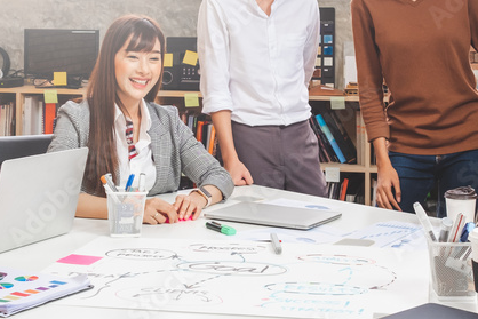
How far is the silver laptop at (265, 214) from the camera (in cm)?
216.0
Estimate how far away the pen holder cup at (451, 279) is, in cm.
135.5
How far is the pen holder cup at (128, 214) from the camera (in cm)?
195.0
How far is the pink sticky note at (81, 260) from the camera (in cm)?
171.0
